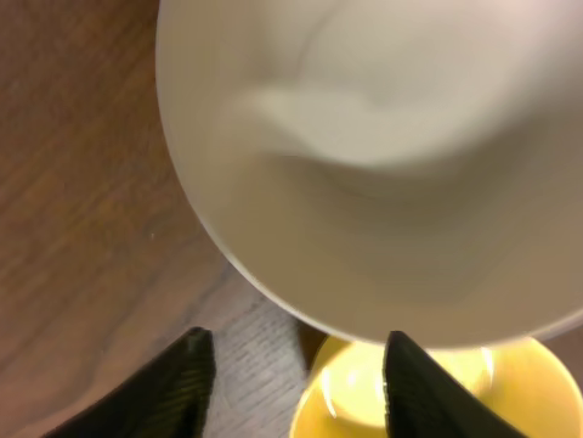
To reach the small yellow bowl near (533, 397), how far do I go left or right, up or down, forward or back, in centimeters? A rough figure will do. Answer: 11 centimetres to the right, 8 centimetres down and 6 centimetres forward
